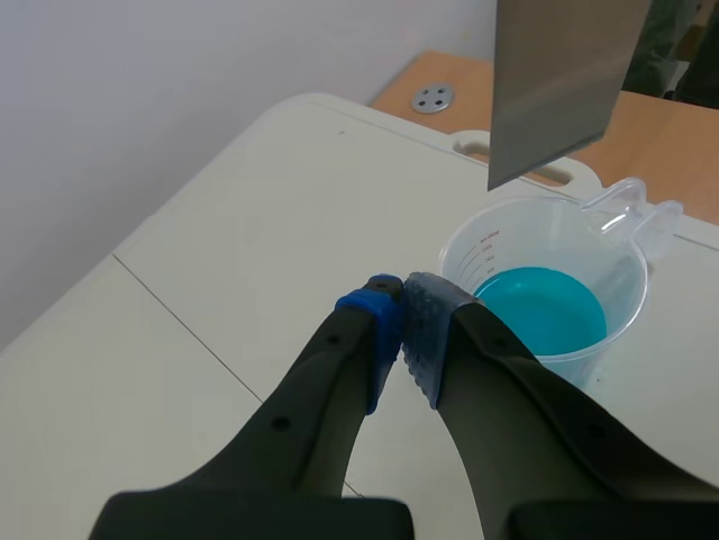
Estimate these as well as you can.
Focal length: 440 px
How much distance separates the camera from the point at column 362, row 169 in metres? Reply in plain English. Its depth is about 0.395 m.
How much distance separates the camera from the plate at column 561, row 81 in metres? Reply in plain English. Its depth is about 0.126 m.
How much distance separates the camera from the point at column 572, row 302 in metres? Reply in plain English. Its depth is about 0.257 m.
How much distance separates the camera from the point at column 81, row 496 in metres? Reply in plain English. Its depth is about 0.297 m.
